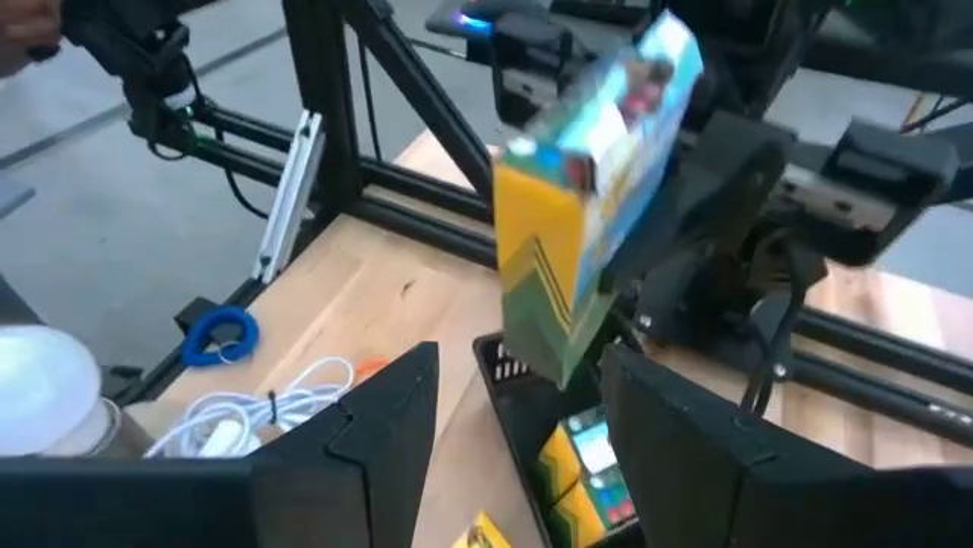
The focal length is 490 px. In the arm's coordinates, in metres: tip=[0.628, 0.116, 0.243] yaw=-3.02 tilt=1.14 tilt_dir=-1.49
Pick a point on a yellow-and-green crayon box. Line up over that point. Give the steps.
Yellow-and-green crayon box: at (586, 198)
Going straight down, the gripper lands: below the image
Offset right in the image ≈ 0.012 m
Offset up in the image ≈ 0.031 m
Image right, in the arm's axes = (cos(yaw), sin(yaw)) = (cos(-3.02), sin(-3.02)) = (-0.993, -0.121)
Image up, in the arm's axes = (-sin(yaw), cos(yaw)) = (0.121, -0.993)
Move = offset right * image right + offset up * image up = 0.012 * (-0.993, -0.121) + 0.031 * (0.121, -0.993) = (-0.008, -0.032) m
New position = tip + move = (0.628, 0.116) + (-0.008, -0.032) = (0.620, 0.084) m
Distance to move = sqrt((-0.008)^2 + (-0.032)^2) = 0.033 m
Already lined up (within 0.02 m)? 0.033 >= 0.02, so no
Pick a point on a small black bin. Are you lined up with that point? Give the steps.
Small black bin: at (523, 399)
Going straight down, the gripper lands: below the image
Offset right in the image ≈ 0.037 m
Offset up in the image ≈ 0.132 m
Image right, in the arm's axes = (cos(yaw), sin(yaw)) = (cos(-3.02), sin(-3.02)) = (-0.993, -0.121)
Image up, in the arm's axes = (-sin(yaw), cos(yaw)) = (0.121, -0.993)
Move = offset right * image right + offset up * image up = 0.037 * (-0.993, -0.121) + 0.132 * (0.121, -0.993) = (-0.021, -0.136) m
New position = tip + move = (0.628, 0.116) + (-0.021, -0.136) = (0.607, -0.020) m
Distance to move = sqrt((-0.021)^2 + (-0.136)^2) = 0.138 m
Lined up (within 0.02 m)? 0.138 >= 0.02, so no
